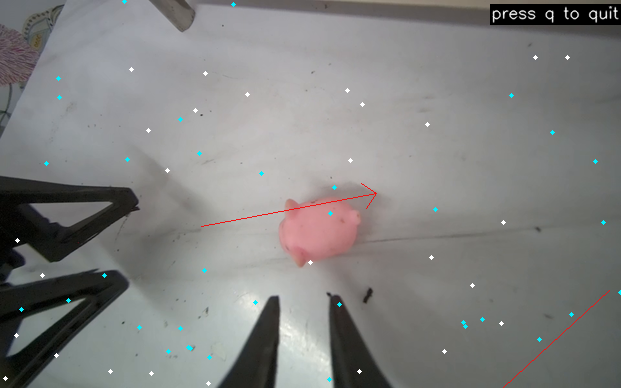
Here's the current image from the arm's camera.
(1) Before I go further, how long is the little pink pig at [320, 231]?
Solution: About 4.3 cm
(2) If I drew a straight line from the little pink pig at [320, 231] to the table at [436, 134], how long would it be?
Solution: About 8.3 cm
